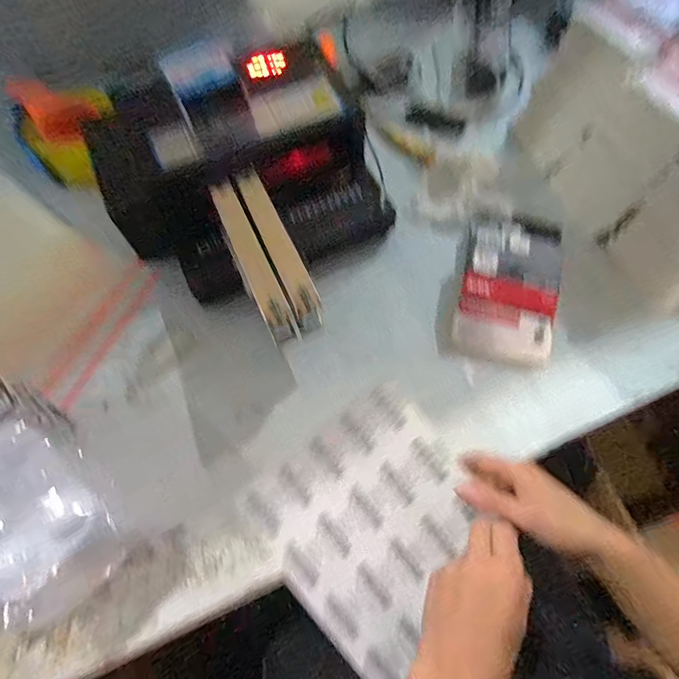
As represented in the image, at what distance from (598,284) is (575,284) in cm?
3.0

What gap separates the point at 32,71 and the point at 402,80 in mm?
519

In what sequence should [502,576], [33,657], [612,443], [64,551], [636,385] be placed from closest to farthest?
[502,576] → [64,551] → [33,657] → [636,385] → [612,443]

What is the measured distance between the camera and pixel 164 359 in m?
0.485

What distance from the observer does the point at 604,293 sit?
555 millimetres

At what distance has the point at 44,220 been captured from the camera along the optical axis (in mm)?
554

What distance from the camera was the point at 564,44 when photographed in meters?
0.500

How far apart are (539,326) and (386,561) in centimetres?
28.8

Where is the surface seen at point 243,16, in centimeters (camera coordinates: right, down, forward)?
(-14.6, -49.3, 65.0)

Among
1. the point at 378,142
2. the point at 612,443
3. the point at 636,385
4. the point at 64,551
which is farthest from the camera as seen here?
the point at 612,443

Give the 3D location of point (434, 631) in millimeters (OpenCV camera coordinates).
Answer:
(64, 196, 287)

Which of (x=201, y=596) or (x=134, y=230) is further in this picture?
(x=134, y=230)

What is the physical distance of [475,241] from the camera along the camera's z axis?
1.593ft

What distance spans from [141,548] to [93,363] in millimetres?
209

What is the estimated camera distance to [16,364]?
470mm

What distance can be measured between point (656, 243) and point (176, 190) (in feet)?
1.779

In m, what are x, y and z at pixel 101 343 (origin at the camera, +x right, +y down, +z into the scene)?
(-0.275, 0.005, 0.494)

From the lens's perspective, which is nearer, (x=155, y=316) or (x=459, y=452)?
(x=459, y=452)

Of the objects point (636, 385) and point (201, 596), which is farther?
point (636, 385)

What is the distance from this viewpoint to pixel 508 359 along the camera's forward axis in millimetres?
473

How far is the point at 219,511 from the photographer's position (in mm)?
414

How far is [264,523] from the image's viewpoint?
40.8cm

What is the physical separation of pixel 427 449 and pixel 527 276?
0.223m
